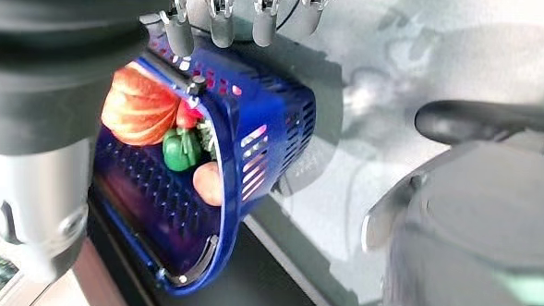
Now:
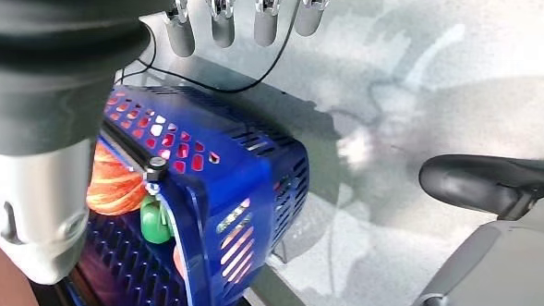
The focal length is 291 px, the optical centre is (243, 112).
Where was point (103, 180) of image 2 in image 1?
[133, 112]
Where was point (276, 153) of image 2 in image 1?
[289, 94]
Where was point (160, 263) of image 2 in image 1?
[180, 186]
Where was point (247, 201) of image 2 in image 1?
[265, 126]
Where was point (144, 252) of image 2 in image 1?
[166, 178]
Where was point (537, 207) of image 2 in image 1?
[515, 141]
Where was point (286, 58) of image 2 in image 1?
[301, 7]
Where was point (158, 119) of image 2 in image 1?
[185, 57]
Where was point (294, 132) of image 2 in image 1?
[303, 80]
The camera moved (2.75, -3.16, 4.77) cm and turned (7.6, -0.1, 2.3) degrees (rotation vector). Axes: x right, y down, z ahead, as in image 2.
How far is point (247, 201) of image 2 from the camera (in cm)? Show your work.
Match in image 1: (265, 126)
Lens distortion: small
Without the rotation = (265, 126) rotated by (-7.6, 0.1, -2.3) degrees = (267, 164)
Parallax in y = 164 - 201 = -37 px
Pixels from centre = 164 - 112 = 52 px
Depth = (focal length · move down - pixels from centre · move ahead) / parallax = (291 · (-3.16) - 52 · 4.77) / (-37) = (-919.56 - 248.04) / (-37) = -1167.6 / (-37) = 31.6 cm
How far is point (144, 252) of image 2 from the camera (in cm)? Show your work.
Match in image 1: (166, 178)
Lens distortion: small
Without the rotation = (166, 178) rotated by (-7.6, 0.1, -2.3) degrees = (167, 223)
Parallax in y = 223 - 252 = -29 px
Pixels from centre = 223 - 112 = 111 px
Depth = (focal length · move down - pixels from centre · move ahead) / parallax = (291 · (-3.16) - 111 · 4.77) / (-29) = (-919.56 - 529.47) / (-29) = -1449.03 / (-29) = 50.0 cm
